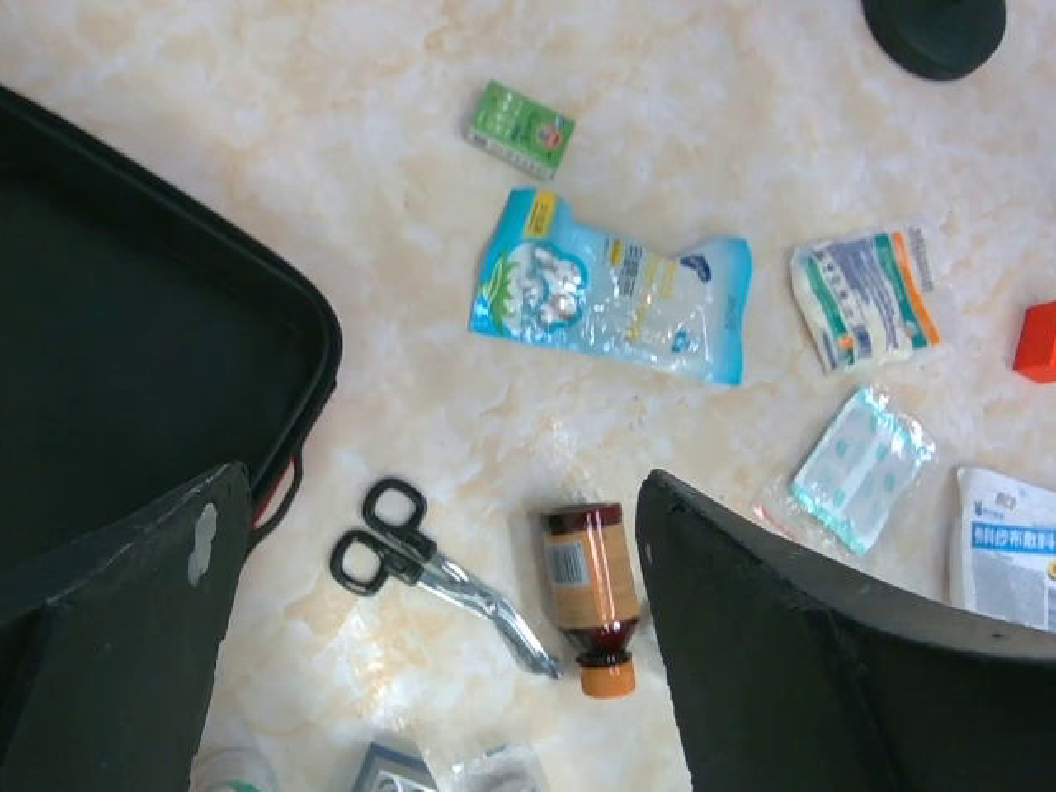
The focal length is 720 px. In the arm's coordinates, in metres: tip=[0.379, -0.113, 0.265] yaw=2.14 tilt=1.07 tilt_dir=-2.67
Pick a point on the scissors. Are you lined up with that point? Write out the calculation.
Scissors: pixel (426, 570)
Where the gripper would land if it went straight down: (355, 516)
Offset right in the picture ≈ 0.040 m
Offset up in the picture ≈ -0.029 m
Picture right, in the arm's axes = (cos(yaw), sin(yaw)) = (cos(2.14), sin(2.14)) = (-0.539, 0.842)
Picture up, in the arm's axes = (-sin(yaw), cos(yaw)) = (-0.842, -0.539)
Move = offset right * picture right + offset up * picture up = 0.040 * (-0.539, 0.842) + (-0.029) * (-0.842, -0.539) = (0.003, 0.049) m
Target = tip + move = (0.379, -0.113) + (0.003, 0.049) = (0.382, -0.064) m
Length of the move = sqrt(0.003^2 + 0.049^2) = 0.049 m
Lined up (within 0.02 m)? 0.049 >= 0.02, so no
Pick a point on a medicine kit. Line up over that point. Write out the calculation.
Medicine kit: pixel (22, 380)
Where the gripper would land if it went straight down: (355, 516)
Offset right in the picture ≈ -0.172 m
Offset up in the picture ≈ 0.066 m
Picture right, in the arm's axes = (cos(yaw), sin(yaw)) = (cos(2.14), sin(2.14)) = (-0.539, 0.842)
Picture up, in the arm's axes = (-sin(yaw), cos(yaw)) = (-0.842, -0.539)
Move = offset right * picture right + offset up * picture up = -0.172 * (-0.539, 0.842) + 0.066 * (-0.842, -0.539) = (0.037, -0.180) m
Target = tip + move = (0.379, -0.113) + (0.037, -0.180) = (0.416, -0.293) m
Length of the move = sqrt(0.037^2 + (-0.180)^2) = 0.184 m
Lined up already (within 0.02 m)? 0.184 >= 0.02, so no
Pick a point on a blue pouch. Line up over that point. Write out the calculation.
Blue pouch: pixel (608, 289)
Where the gripper would land if it went straight down: (355, 516)
Offset right in the picture ≈ 0.140 m
Offset up in the picture ≈ 0.130 m
Picture right, in the arm's axes = (cos(yaw), sin(yaw)) = (cos(2.14), sin(2.14)) = (-0.539, 0.842)
Picture up, in the arm's axes = (-sin(yaw), cos(yaw)) = (-0.842, -0.539)
Move = offset right * picture right + offset up * picture up = 0.140 * (-0.539, 0.842) + 0.130 * (-0.842, -0.539) = (-0.185, 0.048) m
Target = tip + move = (0.379, -0.113) + (-0.185, 0.048) = (0.194, -0.065) m
Length of the move = sqrt((-0.185)^2 + 0.048^2) = 0.191 m
Lined up already (within 0.02 m)? 0.191 >= 0.02, so no
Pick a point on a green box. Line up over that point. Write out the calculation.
Green box: pixel (517, 129)
Where the gripper would land if it went straight down: (355, 516)
Offset right in the picture ≈ 0.087 m
Offset up in the picture ≈ 0.225 m
Picture right, in the arm's axes = (cos(yaw), sin(yaw)) = (cos(2.14), sin(2.14)) = (-0.539, 0.842)
Picture up, in the arm's axes = (-sin(yaw), cos(yaw)) = (-0.842, -0.539)
Move = offset right * picture right + offset up * picture up = 0.087 * (-0.539, 0.842) + 0.225 * (-0.842, -0.539) = (-0.236, -0.048) m
Target = tip + move = (0.379, -0.113) + (-0.236, -0.048) = (0.143, -0.161) m
Length of the move = sqrt((-0.236)^2 + (-0.048)^2) = 0.241 m
Lined up already (within 0.02 m)? 0.241 >= 0.02, so no
